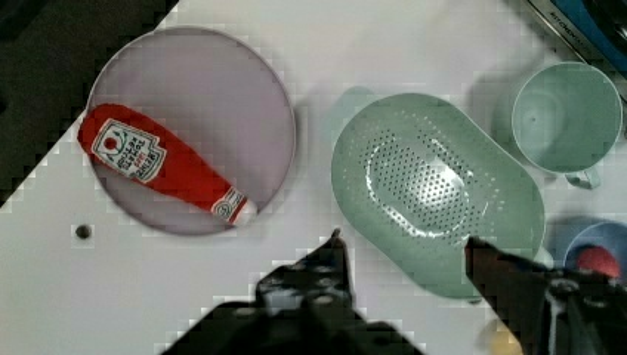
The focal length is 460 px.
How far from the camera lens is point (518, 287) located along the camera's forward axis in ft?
0.470

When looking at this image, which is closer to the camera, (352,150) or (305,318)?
(305,318)

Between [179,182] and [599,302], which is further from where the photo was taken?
[179,182]

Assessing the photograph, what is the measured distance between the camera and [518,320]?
0.145 meters

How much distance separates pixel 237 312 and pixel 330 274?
3.3 cm

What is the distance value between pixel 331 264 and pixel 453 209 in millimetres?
442

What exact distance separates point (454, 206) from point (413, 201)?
0.161 feet

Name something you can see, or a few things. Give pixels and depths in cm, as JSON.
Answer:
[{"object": "strainer", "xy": [435, 184], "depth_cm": 54.9}]

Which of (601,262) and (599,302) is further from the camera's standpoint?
(601,262)

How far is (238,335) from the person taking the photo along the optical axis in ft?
0.311

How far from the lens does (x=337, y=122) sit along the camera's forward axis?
58.4 centimetres

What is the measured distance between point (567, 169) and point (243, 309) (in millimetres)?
539

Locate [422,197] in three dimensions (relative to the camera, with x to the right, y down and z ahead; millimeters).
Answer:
(123, 30, 551)

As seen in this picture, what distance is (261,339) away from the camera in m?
0.101

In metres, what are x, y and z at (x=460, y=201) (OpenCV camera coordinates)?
(0.167, 0.035, 0.546)

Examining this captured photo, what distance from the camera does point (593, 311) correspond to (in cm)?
10.8

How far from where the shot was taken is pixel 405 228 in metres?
0.552

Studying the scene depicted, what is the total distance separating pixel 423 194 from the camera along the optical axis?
0.551 m
